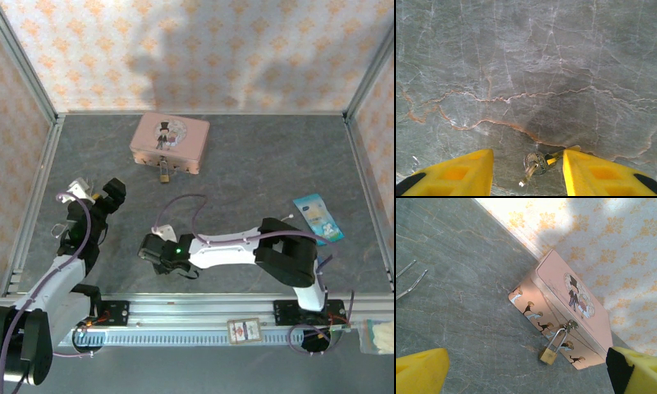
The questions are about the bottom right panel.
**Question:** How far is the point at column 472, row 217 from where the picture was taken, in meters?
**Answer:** 0.397 m.

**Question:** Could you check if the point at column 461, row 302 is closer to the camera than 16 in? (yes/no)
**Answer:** Yes.

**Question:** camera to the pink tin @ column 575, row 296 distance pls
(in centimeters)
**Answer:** 35.1 cm.

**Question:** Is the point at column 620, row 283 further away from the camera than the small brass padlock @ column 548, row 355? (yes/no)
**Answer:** Yes.

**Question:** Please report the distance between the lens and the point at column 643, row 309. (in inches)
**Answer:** 24.5 in.

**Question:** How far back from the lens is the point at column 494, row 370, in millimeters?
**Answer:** 230 mm.

